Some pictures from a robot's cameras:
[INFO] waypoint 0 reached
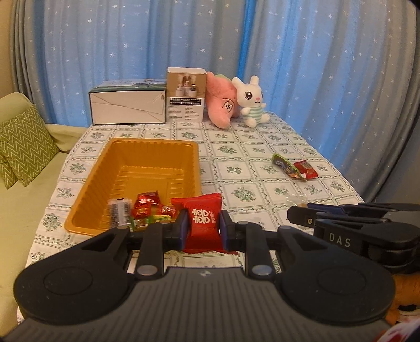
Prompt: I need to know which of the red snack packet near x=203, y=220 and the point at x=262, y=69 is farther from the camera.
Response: the point at x=262, y=69

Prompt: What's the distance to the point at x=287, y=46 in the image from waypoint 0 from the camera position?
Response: 74.4 cm

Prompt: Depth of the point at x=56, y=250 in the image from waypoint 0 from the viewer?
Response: 25.1 cm

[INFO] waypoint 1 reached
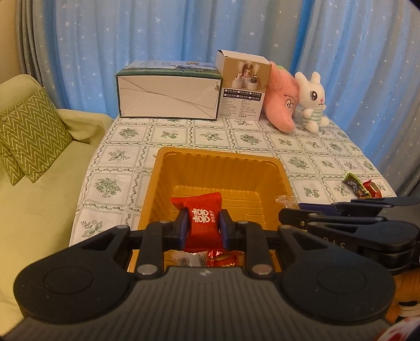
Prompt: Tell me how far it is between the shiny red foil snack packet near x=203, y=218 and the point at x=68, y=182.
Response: 85.3 cm

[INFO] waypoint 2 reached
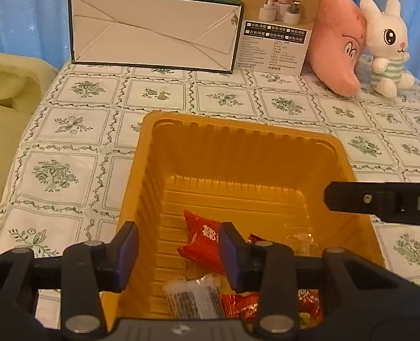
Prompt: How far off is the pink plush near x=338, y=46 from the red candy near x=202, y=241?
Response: 45.6 cm

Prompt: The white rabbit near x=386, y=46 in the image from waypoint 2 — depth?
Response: 52.4 cm

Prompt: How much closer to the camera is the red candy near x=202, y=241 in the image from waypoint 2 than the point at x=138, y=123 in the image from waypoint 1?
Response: 21.4 cm

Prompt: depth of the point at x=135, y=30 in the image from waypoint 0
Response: 74.4 cm

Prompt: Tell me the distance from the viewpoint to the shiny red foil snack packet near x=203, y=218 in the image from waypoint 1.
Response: 14.3 cm

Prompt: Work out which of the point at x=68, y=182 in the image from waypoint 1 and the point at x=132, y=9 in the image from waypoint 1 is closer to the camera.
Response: the point at x=132, y=9 in the image from waypoint 1

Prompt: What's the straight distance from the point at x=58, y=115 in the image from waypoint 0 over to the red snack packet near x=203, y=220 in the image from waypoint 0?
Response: 141.3 cm

